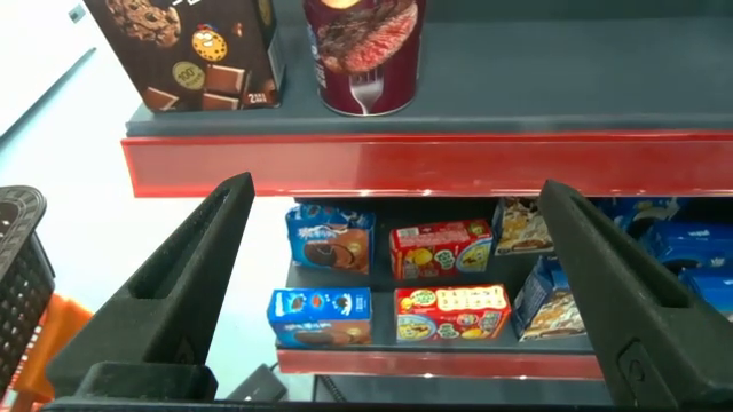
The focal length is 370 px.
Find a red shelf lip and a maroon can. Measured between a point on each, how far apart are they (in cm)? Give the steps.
Red shelf lip: pixel (660, 161), depth: about 22.4 cm
Maroon can: pixel (362, 30), depth: about 19.7 cm
Difference across the image: about 19.2 cm
Depth difference = 22.4 - 19.7 = 2.7 cm
Straight-line distance = sqrt(difference across the image^2 + depth difference^2) = sqrt(19.2^2 + 2.7^2) = 19.4 cm
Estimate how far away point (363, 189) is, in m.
0.243
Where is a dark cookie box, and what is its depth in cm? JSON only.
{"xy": [195, 46], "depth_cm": 21.2}
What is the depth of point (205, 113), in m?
0.243
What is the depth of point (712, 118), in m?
0.219
